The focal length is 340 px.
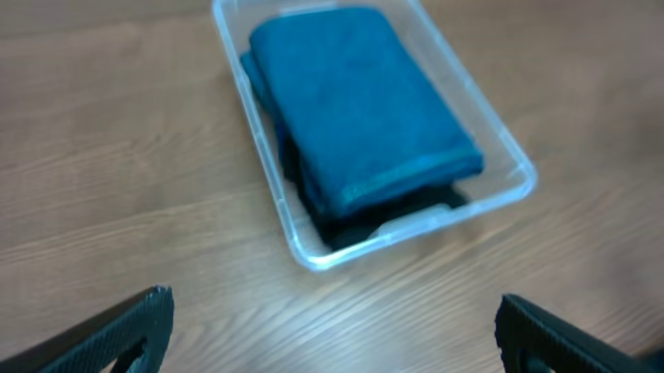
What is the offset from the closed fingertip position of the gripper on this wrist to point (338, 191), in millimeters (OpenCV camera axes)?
(6, -30, 247)

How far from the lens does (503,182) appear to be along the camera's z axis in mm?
401

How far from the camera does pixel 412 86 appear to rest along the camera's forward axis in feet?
1.35

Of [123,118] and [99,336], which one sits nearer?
[99,336]

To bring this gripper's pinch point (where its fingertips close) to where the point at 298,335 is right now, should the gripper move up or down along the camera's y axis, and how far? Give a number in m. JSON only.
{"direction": "down", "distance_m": 0.141}

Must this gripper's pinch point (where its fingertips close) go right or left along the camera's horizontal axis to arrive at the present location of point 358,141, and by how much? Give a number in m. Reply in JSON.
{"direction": "right", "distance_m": 0.027}

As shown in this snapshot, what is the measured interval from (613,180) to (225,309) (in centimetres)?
62.2

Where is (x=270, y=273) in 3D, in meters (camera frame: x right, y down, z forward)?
(-0.081, 0.108, 0.425)

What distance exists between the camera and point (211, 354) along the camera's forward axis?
37.9 cm

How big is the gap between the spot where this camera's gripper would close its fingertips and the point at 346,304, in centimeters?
34.2

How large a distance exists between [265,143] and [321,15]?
21.5 cm

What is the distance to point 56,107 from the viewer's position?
1.629 feet

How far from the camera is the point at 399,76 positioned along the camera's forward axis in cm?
41.7

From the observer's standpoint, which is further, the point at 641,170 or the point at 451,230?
the point at 641,170

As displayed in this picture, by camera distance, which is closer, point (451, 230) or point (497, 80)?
point (451, 230)

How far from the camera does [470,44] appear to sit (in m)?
0.65

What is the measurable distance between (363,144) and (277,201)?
0.11 m

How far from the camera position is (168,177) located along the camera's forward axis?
46.7cm

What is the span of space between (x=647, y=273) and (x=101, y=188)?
0.77 meters

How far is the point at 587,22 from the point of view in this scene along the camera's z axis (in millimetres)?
719

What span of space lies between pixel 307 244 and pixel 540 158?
40.5 centimetres

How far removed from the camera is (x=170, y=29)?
23.04 inches

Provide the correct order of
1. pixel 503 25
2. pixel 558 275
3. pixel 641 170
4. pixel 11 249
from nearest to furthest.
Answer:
pixel 11 249, pixel 558 275, pixel 641 170, pixel 503 25

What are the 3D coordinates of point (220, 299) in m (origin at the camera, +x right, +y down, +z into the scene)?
(-0.137, 0.136, 0.405)

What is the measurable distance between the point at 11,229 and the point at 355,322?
442mm

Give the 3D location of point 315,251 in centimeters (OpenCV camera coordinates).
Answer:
(-2.3, 8.3, 43.7)

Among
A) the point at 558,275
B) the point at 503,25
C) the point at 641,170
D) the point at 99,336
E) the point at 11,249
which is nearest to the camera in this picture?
the point at 99,336
